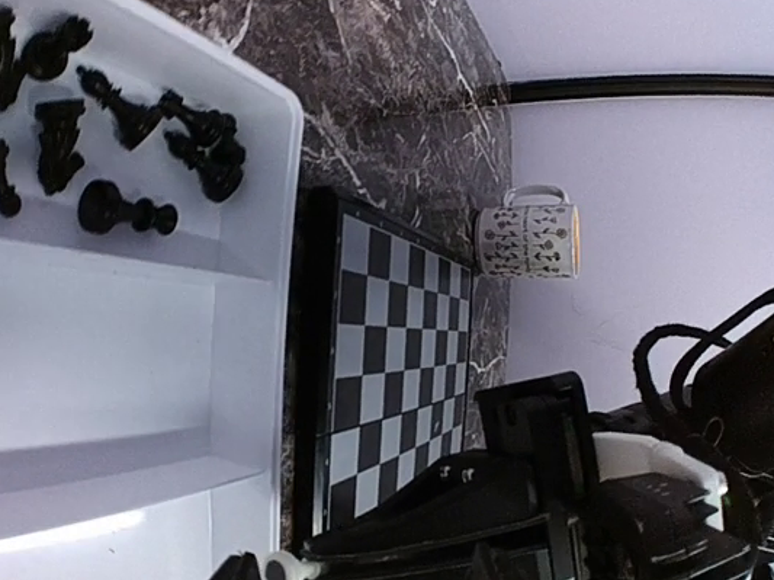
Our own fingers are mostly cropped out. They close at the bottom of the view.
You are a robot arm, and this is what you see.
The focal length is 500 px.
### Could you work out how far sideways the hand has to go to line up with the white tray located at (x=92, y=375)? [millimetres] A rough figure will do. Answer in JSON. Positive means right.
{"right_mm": -98}

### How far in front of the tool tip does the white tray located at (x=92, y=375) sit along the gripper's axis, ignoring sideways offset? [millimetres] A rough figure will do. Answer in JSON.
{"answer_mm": 76}

